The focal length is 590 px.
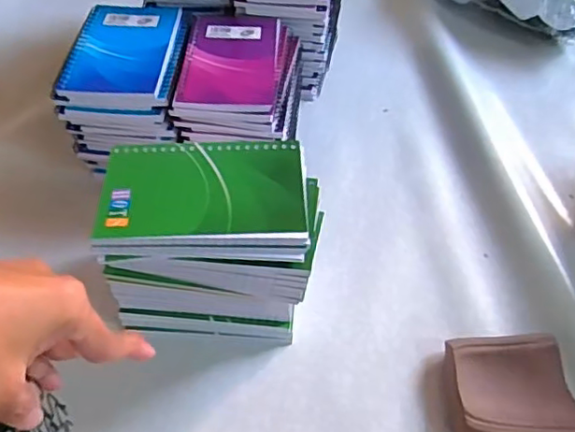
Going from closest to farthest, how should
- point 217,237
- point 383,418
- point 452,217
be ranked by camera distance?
point 217,237 → point 383,418 → point 452,217

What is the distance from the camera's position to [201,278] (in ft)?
1.25

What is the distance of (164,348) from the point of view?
18.19 inches

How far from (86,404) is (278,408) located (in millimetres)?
134

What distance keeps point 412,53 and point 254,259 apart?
449 millimetres

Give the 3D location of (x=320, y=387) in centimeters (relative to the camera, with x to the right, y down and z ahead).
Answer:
(2.5, 12.7, 45.3)

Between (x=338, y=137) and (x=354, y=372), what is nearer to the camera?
(x=354, y=372)

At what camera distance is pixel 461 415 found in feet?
1.37

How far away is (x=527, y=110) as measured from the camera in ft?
2.17

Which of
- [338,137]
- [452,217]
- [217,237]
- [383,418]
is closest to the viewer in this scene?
[217,237]

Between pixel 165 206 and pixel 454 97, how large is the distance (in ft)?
1.33

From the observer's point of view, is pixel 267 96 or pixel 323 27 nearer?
pixel 267 96

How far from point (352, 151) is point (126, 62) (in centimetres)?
24.2

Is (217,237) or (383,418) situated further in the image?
(383,418)

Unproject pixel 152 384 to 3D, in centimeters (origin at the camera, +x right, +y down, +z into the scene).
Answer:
(-9.7, 12.1, 44.7)

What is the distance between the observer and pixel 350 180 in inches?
22.93

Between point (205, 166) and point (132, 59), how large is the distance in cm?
17.1

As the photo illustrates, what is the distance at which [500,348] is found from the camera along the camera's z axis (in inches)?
17.72

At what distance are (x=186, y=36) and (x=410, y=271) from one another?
29.6 cm

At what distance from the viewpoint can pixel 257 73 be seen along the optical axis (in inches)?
19.95

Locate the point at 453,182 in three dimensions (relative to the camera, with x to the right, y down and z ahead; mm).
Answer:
(168, -34, 583)

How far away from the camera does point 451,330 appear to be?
484 mm

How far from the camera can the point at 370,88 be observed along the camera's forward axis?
0.68 meters
